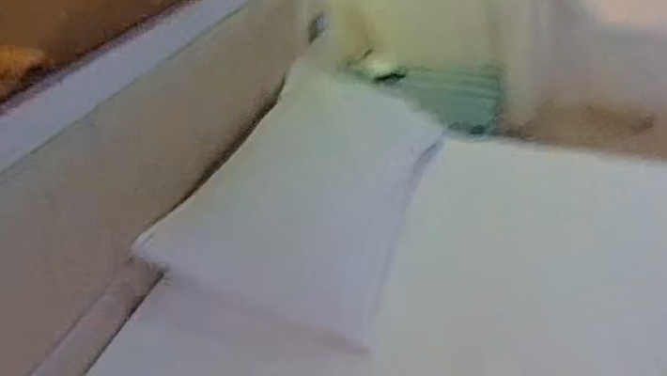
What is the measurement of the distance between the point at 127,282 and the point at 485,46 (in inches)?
68.20

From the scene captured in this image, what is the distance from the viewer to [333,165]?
4.562 feet

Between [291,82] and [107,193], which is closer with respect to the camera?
[107,193]

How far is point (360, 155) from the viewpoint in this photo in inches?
55.87

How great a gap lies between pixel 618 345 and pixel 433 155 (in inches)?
22.39

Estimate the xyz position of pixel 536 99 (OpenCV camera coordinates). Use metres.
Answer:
(0.751, -0.328, 2.323)

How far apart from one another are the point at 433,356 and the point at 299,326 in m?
0.239

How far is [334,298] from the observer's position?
1138mm

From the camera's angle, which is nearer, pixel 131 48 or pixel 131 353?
pixel 131 353

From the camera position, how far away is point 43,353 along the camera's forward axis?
0.896 meters

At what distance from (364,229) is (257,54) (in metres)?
0.543

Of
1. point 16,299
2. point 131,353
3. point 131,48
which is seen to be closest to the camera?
point 16,299

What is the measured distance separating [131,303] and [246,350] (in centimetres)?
20.9

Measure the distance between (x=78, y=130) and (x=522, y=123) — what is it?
69.00 inches

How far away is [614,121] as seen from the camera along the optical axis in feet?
7.413

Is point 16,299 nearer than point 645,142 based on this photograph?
Yes

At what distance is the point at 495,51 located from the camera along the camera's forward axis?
2.334 m

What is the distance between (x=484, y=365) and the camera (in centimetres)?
109.2

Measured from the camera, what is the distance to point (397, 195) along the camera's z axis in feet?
4.432

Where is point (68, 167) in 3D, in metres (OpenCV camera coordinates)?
(-0.403, -0.031, 0.954)

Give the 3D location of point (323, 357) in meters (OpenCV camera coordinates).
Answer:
(-0.017, 0.285, 1.059)

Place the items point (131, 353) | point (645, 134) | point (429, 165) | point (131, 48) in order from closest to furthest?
point (131, 353)
point (131, 48)
point (429, 165)
point (645, 134)

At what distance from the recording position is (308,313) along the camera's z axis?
1108 millimetres
